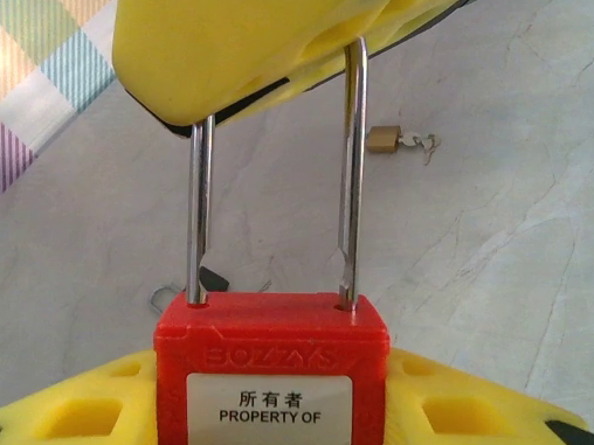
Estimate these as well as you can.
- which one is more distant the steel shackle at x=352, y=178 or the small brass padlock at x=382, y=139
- The small brass padlock lies farther out.
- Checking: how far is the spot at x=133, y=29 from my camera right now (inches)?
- I'd estimate 2.4 inches.
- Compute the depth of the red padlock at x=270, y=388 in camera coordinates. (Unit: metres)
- Approximately 0.075 metres.
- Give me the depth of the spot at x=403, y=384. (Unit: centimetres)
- Somewhere near 7.6 centimetres.
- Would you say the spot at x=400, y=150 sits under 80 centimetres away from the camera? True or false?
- true
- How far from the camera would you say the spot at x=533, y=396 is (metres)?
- That's 0.249 metres.
